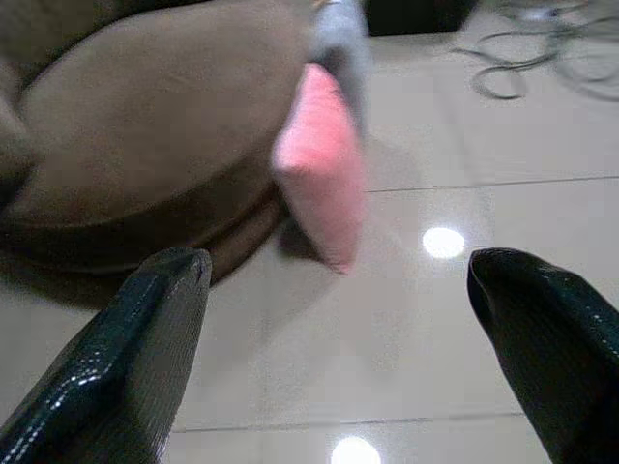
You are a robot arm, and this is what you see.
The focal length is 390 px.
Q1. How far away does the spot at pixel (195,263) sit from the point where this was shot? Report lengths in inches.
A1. 3.6

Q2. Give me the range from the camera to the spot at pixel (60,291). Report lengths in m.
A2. 0.933

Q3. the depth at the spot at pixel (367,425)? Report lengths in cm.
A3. 72.1

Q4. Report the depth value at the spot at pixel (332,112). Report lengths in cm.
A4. 72.8

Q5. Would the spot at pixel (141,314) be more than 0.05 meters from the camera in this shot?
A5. Yes.

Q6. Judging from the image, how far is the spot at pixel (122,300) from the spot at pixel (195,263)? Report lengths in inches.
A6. 1.0

